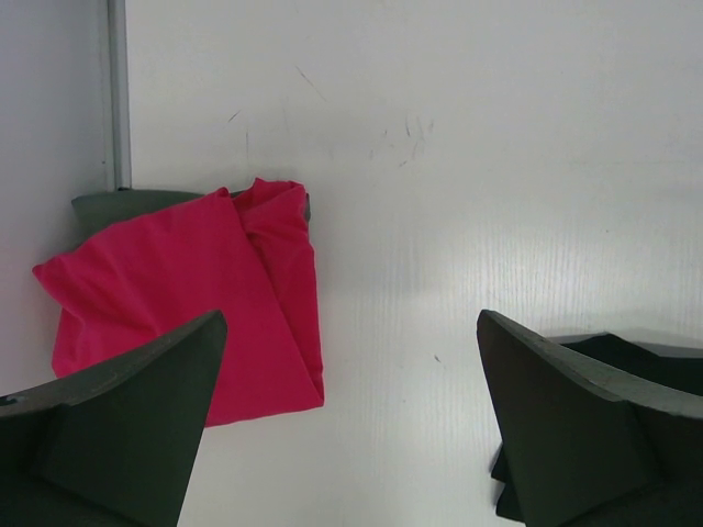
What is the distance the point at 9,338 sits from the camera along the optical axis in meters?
0.35

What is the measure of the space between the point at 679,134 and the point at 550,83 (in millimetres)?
111

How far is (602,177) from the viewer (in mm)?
357

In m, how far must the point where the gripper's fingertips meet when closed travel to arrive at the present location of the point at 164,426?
0.07

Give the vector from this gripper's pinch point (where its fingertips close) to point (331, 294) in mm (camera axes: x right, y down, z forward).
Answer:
(-19, 5, 248)

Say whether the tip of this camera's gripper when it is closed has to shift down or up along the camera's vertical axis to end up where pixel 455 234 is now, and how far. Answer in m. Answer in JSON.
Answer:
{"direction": "up", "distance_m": 0.049}

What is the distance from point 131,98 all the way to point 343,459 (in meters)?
0.40

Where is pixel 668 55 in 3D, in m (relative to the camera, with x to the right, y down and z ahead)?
(0.253, -0.173, 0.343)

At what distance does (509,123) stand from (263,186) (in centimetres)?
21.5

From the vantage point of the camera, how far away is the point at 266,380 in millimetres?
366

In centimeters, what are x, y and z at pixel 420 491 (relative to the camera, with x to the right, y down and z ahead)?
(6.2, 20.8, 40.4)

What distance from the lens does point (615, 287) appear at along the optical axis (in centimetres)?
36.4

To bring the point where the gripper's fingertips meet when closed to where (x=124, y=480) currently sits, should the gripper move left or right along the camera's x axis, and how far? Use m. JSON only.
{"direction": "left", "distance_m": 0.045}

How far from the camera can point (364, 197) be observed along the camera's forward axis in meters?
0.39

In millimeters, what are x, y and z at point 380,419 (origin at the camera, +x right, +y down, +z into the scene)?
(25, 140, 402)

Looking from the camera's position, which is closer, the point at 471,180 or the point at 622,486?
the point at 622,486

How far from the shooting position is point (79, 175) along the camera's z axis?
422 mm

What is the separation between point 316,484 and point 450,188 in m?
0.31

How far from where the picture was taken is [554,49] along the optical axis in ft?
1.16

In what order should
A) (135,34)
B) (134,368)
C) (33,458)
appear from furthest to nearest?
1. (135,34)
2. (134,368)
3. (33,458)

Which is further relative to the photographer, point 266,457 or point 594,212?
point 266,457

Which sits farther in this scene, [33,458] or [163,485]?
[163,485]

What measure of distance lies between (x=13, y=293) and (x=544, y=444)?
41.5cm

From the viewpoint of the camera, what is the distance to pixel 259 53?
386 millimetres

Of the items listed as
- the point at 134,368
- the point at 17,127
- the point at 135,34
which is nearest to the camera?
the point at 134,368

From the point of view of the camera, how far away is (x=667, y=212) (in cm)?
35.3

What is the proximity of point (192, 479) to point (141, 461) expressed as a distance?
1.302 ft
